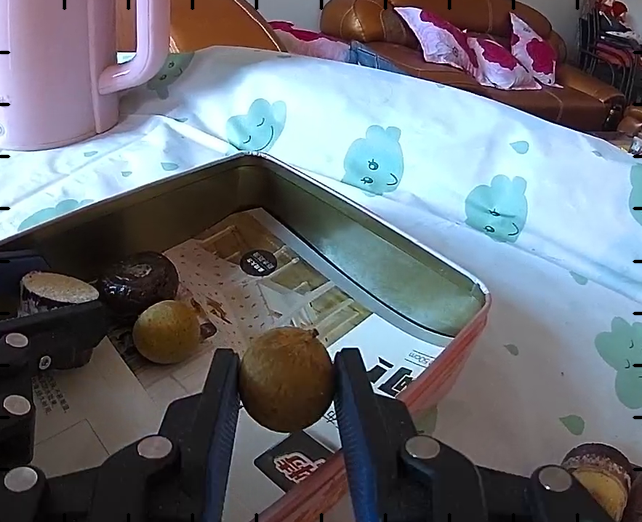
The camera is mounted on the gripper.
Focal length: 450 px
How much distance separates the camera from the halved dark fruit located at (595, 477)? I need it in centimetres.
12 cm.
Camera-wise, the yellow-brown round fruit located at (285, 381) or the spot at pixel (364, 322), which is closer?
The yellow-brown round fruit located at (285, 381).
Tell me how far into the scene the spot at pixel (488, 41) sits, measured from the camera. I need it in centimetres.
220 cm.
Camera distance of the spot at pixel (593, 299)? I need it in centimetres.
24 cm.
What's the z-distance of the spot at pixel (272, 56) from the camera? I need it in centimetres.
35 cm.
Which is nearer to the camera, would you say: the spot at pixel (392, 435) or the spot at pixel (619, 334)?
The spot at pixel (392, 435).
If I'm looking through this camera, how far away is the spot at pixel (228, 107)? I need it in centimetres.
34 cm.
